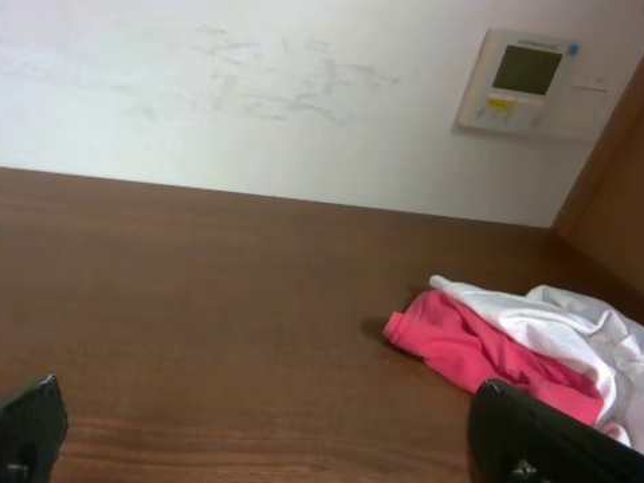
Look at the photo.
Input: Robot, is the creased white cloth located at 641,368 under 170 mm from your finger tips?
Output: no
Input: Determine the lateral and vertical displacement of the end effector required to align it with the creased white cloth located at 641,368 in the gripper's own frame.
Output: right by 295 mm; down by 162 mm
